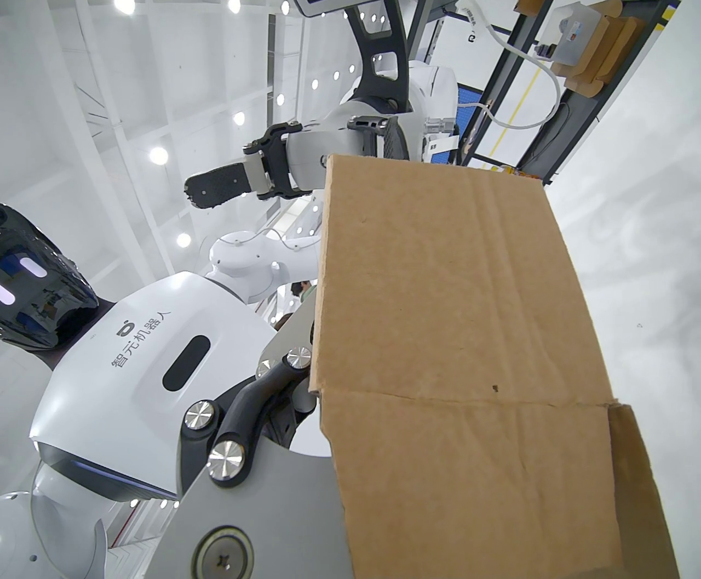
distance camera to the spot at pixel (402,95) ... 7in
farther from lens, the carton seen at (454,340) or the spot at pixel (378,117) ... the spot at pixel (378,117)
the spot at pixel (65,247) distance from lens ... 107in
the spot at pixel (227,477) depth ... 2in
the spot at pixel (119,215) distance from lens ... 114in
